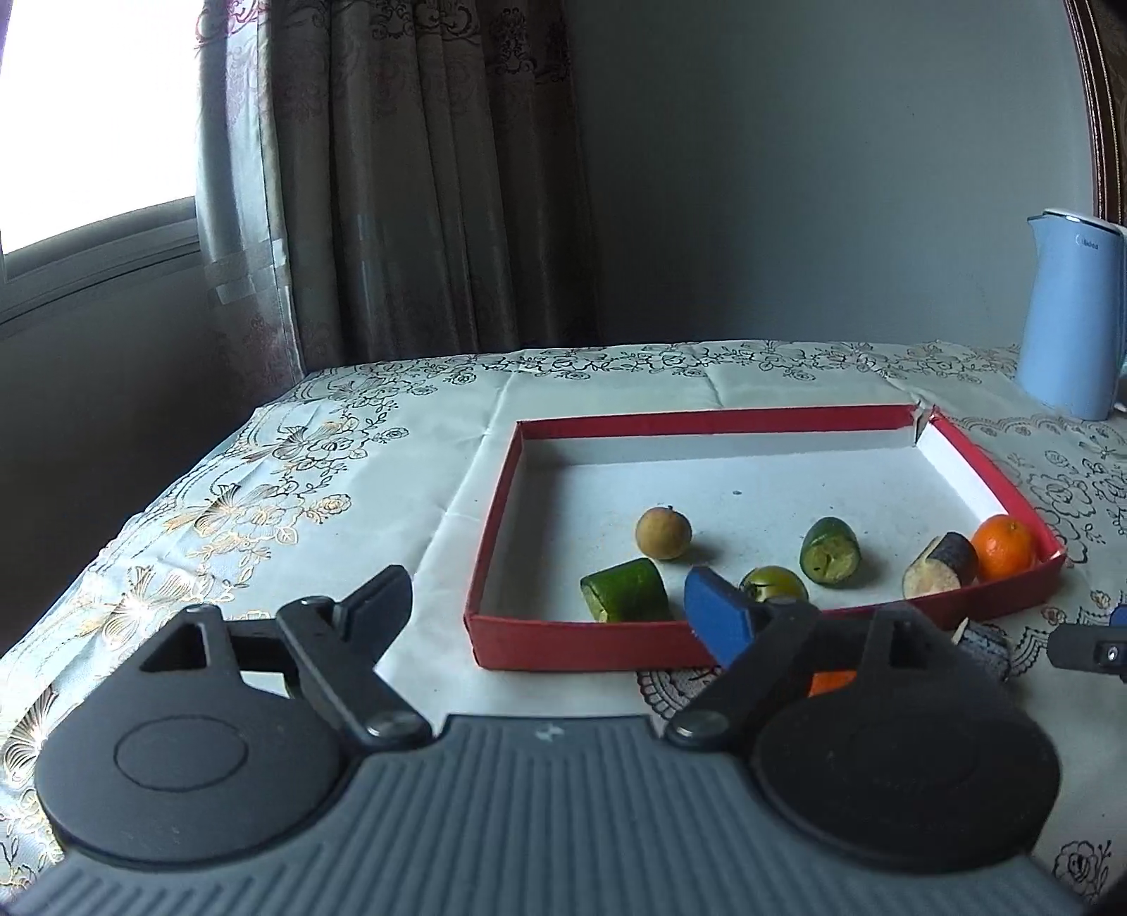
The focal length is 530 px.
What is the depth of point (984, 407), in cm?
39.6
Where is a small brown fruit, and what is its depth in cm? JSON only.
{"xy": [663, 534], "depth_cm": 25.6}
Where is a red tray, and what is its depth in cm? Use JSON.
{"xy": [585, 645], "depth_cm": 19.5}
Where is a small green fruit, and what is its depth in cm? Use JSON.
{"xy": [773, 583], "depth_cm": 19.8}
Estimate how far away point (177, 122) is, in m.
0.547
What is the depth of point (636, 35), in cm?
96.3
